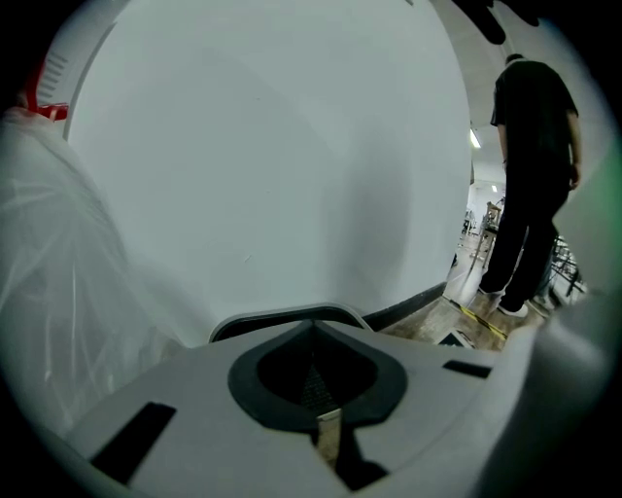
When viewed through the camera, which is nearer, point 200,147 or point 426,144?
point 200,147

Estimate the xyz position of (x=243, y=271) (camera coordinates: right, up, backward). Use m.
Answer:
(-0.103, -0.035, -0.211)

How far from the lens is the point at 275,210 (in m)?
0.200

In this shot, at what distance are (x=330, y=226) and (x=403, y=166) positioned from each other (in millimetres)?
212

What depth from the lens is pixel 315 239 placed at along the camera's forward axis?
23.8 cm

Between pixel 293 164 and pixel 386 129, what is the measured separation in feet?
0.662

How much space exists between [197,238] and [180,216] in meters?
0.039

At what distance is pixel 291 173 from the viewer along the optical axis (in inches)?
7.49

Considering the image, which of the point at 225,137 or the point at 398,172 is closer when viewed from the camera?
the point at 225,137

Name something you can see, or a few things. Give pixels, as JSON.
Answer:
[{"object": "standing person", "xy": [530, 147]}]

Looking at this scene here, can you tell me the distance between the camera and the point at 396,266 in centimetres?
34.9

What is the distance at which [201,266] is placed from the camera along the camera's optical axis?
7.28 inches

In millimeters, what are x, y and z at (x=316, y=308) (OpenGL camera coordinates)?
(10, -119, -280)

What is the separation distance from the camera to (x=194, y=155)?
0.451ft

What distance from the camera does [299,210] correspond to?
0.699ft

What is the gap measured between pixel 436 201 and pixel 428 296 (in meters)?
0.401

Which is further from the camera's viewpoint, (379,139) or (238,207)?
(379,139)

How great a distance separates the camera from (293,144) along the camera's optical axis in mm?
177
